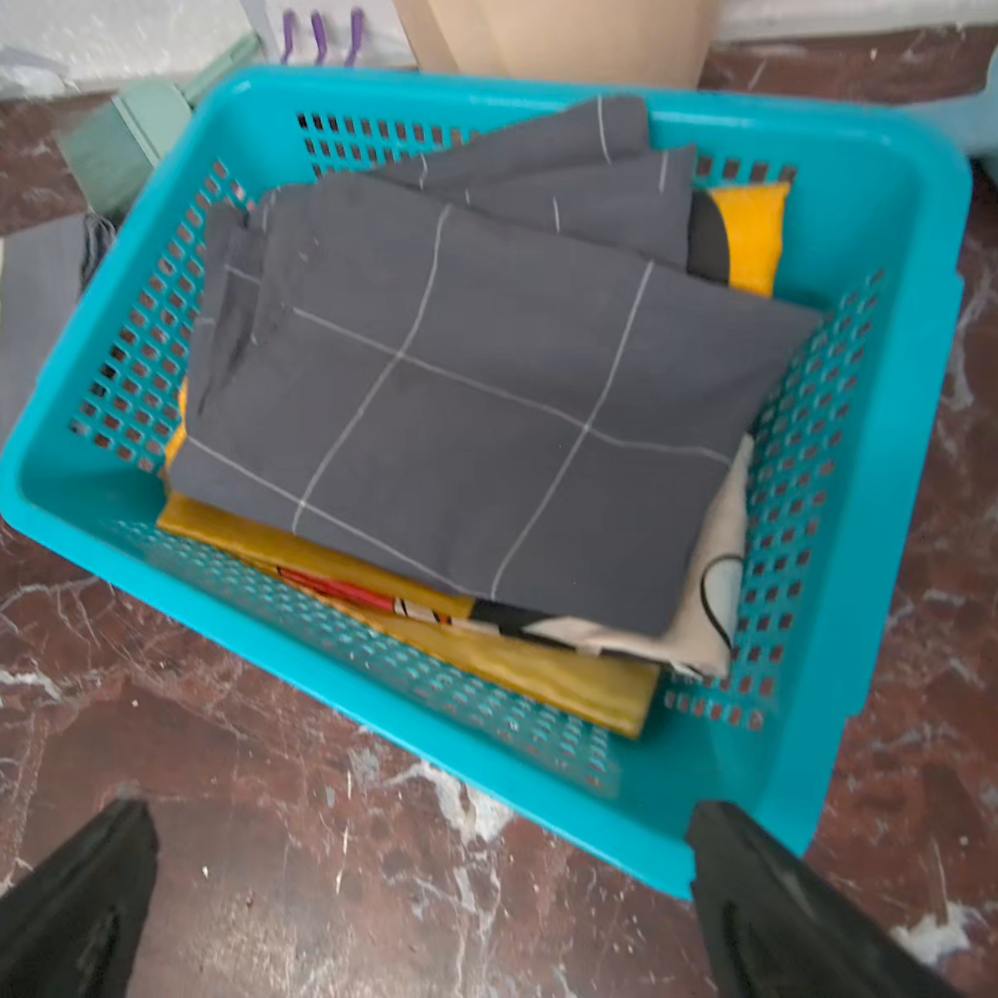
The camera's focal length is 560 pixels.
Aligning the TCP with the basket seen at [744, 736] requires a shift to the right.
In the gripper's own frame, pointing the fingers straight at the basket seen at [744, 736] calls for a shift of 0.105 m to the right and 0.058 m down.
